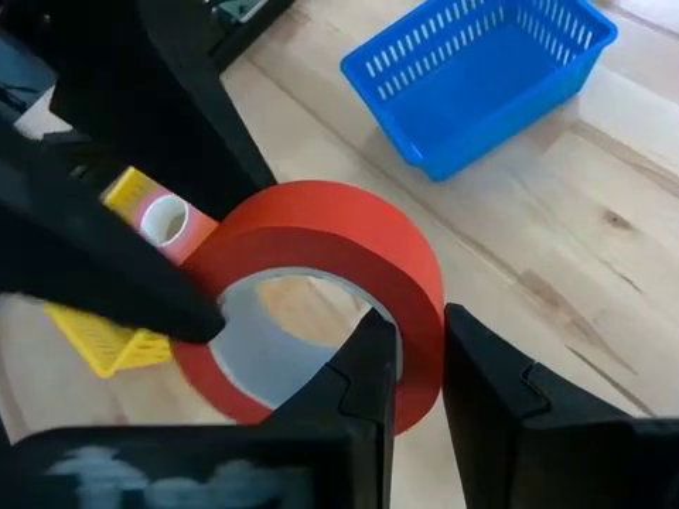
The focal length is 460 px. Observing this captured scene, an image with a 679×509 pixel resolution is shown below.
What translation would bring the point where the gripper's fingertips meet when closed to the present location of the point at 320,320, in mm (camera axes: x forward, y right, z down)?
(229, -34, 30)

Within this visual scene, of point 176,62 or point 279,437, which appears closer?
point 279,437

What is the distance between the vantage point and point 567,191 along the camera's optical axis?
29.9cm

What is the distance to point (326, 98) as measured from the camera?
0.405 m

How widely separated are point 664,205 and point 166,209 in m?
0.350

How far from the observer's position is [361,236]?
7.8 centimetres

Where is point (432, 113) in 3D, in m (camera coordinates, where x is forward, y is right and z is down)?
(0.356, 0.073, -0.111)

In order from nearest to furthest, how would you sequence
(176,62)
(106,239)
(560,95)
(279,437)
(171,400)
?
(279,437) → (106,239) → (176,62) → (560,95) → (171,400)

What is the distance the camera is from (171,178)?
11.5 cm

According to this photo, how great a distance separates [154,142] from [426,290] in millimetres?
73

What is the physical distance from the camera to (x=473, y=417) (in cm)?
7.5

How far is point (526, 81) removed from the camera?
334mm

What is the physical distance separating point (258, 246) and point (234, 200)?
3.2cm

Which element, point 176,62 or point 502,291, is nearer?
point 176,62

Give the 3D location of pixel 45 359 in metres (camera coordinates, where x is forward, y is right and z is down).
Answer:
(0.423, -0.254, 0.092)

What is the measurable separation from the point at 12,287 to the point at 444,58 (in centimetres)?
35.1

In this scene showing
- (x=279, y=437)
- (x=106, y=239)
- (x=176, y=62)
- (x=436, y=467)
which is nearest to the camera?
(x=279, y=437)

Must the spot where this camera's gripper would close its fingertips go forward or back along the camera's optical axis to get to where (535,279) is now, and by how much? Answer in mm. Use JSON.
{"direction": "forward", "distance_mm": 181}

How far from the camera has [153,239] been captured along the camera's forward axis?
0.362 m

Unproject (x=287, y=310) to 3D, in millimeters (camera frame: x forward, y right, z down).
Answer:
(350, -38, 42)

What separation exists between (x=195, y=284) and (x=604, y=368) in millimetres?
256

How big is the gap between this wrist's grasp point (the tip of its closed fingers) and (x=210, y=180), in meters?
0.061

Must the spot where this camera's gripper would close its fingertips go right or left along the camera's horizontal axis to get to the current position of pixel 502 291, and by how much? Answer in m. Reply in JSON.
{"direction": "right", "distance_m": 0.087}

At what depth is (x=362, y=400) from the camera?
0.063 m

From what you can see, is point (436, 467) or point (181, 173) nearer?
point (181, 173)

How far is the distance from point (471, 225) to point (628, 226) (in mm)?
100

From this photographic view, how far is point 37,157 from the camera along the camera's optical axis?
0.075 meters
